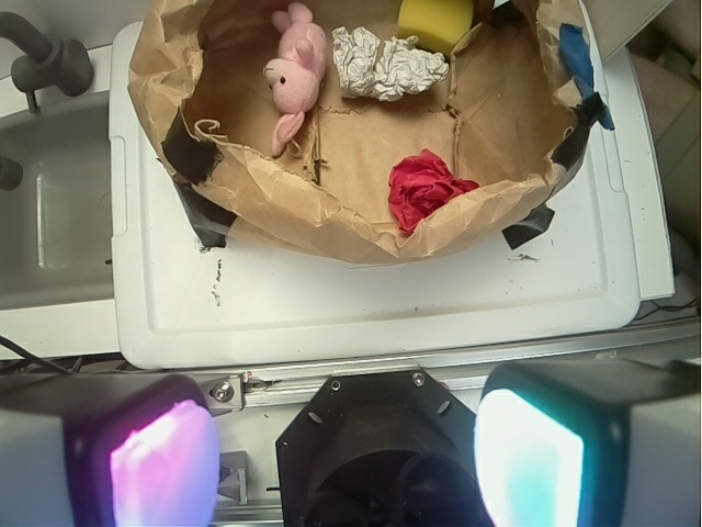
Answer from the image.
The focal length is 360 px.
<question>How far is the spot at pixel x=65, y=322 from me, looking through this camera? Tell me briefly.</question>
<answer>Around 31.1 centimeters.</answer>
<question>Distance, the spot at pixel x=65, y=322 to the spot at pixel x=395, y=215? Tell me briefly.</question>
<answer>Around 30.3 centimeters.</answer>
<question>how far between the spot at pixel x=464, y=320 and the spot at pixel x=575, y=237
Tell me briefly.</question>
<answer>Close to 11.0 centimeters.</answer>
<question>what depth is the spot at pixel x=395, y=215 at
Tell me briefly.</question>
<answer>27.1 centimeters, roughly.</answer>
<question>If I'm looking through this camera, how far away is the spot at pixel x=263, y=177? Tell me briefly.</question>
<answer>Its depth is about 16.0 centimeters.</answer>
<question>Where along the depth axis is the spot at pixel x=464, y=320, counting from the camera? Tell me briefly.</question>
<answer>27.4 centimeters.</answer>
